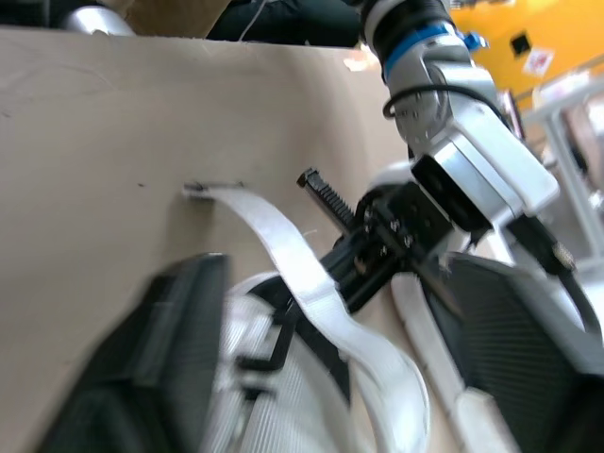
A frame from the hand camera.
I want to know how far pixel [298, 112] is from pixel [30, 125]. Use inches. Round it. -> 7 inches
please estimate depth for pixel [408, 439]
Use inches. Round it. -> 4 inches
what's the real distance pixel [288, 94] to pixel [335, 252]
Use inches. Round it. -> 6 inches
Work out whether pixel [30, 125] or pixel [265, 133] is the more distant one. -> pixel [265, 133]
